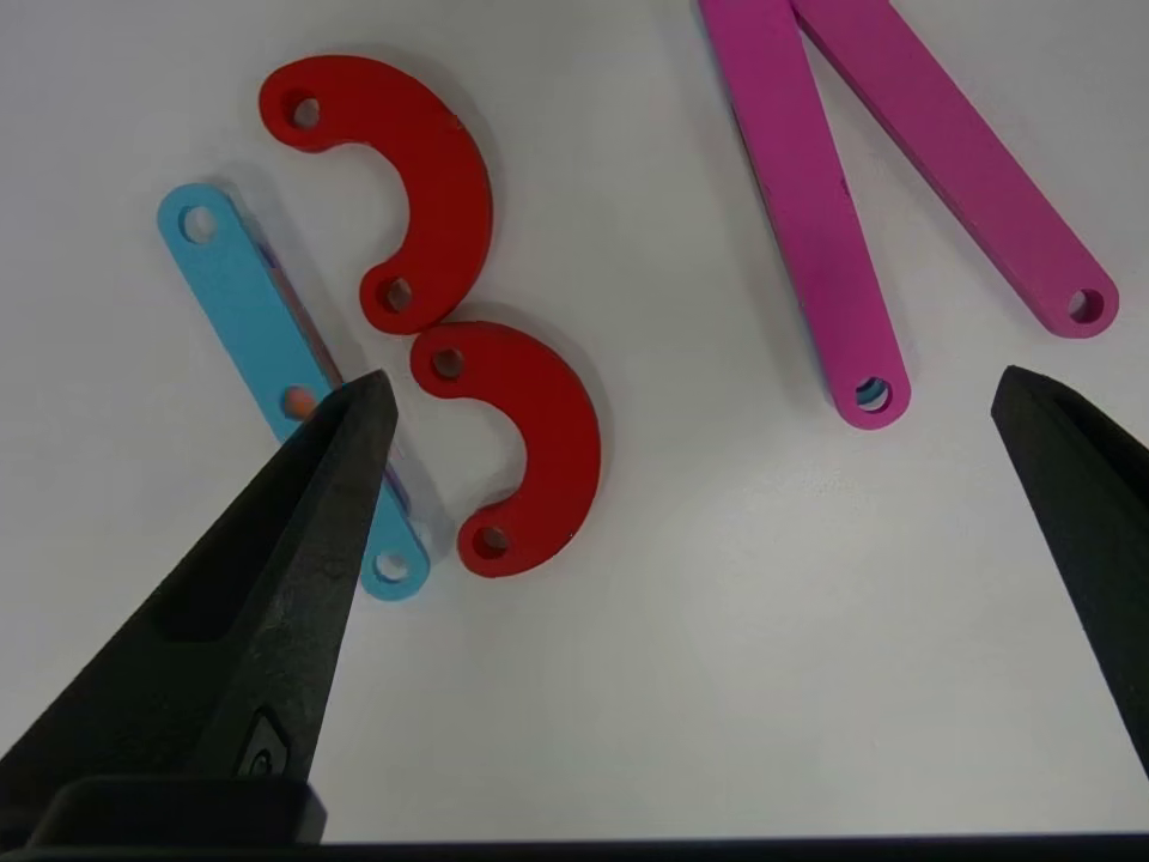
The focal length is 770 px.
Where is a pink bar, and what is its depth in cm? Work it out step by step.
Location: (864, 37)
Opposite edges: (927, 180), (991, 129)
Size in pixels = √((991 − 927)² + (180 − 129)²) = 82 px
Actual size ≈ 2.0 cm
Distance from the camera = focal length × actual size / size in pixels = 770 × 2.0 / 82 = 18.8 cm
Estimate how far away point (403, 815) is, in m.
0.24
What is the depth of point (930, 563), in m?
0.22
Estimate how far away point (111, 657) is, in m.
0.07
